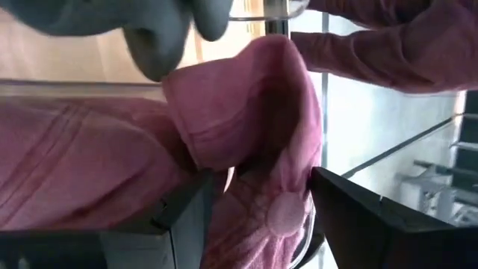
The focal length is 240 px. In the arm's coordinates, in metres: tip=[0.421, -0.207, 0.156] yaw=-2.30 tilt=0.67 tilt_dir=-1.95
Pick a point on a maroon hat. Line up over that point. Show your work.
Maroon hat: at (246, 134)
Where the gripper would land: (266, 176)
Gap right in the image: about -0.003 m
Gap up in the image: about 0.018 m
Image right, in the arm's axes = (cos(yaw), sin(yaw)) = (cos(-2.30), sin(-2.30)) = (-0.666, -0.746)
Image up, in the arm's axes = (-sin(yaw), cos(yaw)) = (0.746, -0.666)
Move = gap right * image right + gap up * image up = -0.003 * (-0.666, -0.746) + 0.018 * (0.746, -0.666) = (0.015, -0.010) m
New position = tip + move = (0.421, -0.207) + (0.015, -0.010) = (0.436, -0.217) m
Length of the move = sqrt(0.015^2 + (-0.010)^2) = 0.018 m
Lined up before moving (within 0.02 m)? 0.018 < 0.02, so yes
